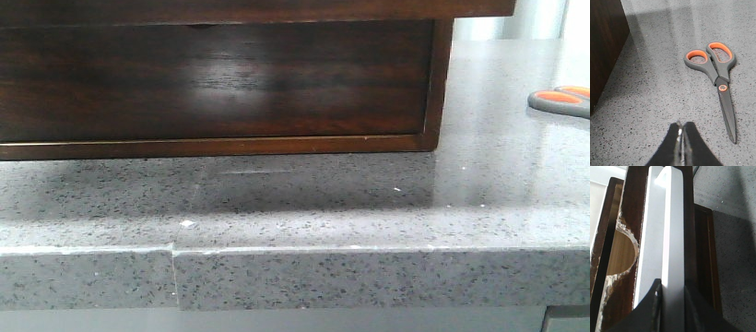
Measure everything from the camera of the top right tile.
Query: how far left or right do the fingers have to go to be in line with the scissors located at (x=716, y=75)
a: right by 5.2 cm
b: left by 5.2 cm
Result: a
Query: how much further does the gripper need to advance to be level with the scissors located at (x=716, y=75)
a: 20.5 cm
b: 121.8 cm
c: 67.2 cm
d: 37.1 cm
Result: a
